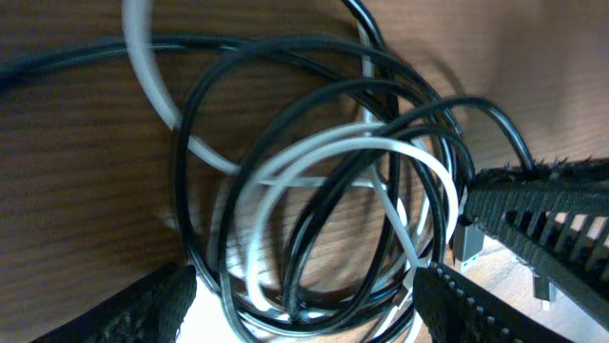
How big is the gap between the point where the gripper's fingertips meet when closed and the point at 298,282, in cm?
1.4

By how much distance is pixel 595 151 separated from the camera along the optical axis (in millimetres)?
211

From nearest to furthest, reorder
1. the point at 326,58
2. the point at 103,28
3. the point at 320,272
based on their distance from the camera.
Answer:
the point at 103,28
the point at 326,58
the point at 320,272

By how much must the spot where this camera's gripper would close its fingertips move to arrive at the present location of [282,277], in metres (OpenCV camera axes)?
(-0.008, 0.005, 0.020)

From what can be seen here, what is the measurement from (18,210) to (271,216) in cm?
6.8

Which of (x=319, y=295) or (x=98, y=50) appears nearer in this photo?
(x=98, y=50)

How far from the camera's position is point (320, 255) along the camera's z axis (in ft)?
0.403

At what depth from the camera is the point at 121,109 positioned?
8.1 centimetres

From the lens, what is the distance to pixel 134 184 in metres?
0.087

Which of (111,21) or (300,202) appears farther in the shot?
(300,202)

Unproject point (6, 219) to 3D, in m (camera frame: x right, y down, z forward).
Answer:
(-0.074, 0.012, 0.076)

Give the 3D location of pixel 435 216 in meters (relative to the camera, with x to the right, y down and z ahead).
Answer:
(0.053, 0.019, 0.129)

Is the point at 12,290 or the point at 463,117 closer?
the point at 12,290

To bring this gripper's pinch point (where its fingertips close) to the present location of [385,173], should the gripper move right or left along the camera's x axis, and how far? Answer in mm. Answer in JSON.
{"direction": "right", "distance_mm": 32}

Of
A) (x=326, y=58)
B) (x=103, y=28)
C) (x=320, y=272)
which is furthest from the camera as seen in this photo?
(x=320, y=272)

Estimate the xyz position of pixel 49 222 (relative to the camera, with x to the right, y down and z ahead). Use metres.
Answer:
(-0.067, 0.013, 0.080)

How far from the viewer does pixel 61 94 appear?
0.075 metres

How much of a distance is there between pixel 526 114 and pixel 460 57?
0.064 meters

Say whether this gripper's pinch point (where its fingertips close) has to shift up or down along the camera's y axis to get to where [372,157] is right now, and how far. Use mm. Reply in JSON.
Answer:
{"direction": "up", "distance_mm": 38}

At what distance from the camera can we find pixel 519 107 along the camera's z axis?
160mm

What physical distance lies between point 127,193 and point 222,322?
57 mm

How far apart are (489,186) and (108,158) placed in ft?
0.439

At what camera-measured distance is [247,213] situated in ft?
0.341

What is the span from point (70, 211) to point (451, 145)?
128mm

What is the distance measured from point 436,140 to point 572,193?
4.9 centimetres

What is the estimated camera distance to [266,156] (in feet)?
0.333

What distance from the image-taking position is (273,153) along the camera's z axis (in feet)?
0.337
